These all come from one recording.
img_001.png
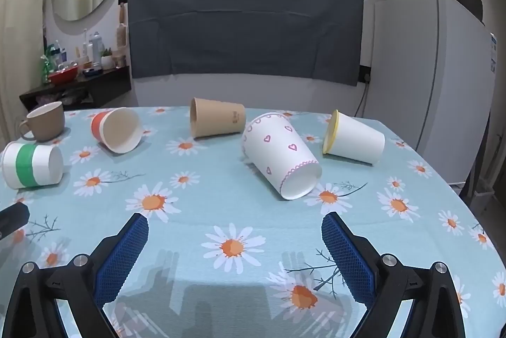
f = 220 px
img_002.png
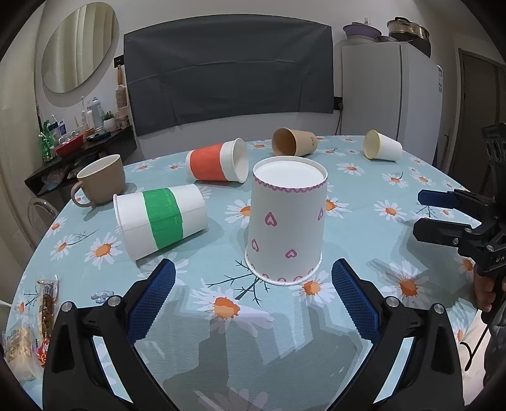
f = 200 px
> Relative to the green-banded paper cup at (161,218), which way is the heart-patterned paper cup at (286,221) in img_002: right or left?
right
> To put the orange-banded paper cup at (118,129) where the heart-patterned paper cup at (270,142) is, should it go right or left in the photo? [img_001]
right
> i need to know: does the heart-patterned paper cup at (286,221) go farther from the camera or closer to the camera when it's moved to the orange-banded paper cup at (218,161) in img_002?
farther
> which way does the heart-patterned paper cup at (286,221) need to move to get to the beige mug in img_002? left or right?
left
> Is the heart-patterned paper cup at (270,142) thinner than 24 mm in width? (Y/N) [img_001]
N.
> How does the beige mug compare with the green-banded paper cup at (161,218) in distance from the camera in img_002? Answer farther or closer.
farther
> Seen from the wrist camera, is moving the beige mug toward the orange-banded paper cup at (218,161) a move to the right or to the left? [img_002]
right
